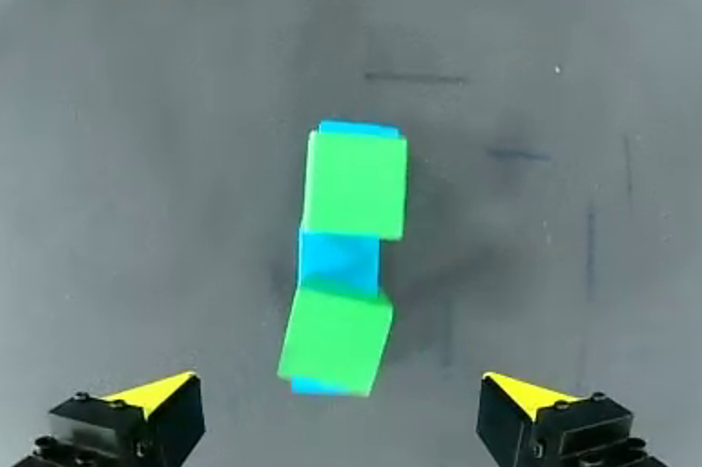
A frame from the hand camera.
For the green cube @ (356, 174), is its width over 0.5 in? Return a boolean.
True
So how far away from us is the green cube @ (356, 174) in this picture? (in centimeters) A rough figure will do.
11
